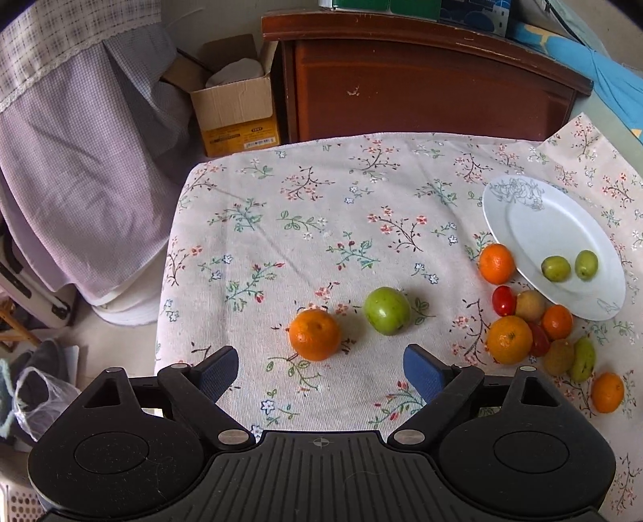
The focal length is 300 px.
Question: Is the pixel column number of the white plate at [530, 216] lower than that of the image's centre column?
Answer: no

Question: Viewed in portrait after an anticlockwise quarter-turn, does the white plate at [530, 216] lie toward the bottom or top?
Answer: top

